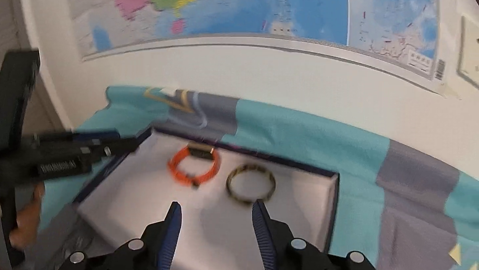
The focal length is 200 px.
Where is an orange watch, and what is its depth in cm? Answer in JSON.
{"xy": [193, 149], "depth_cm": 28.6}
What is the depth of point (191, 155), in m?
0.30
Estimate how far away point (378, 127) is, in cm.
22.2
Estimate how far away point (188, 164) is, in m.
0.29
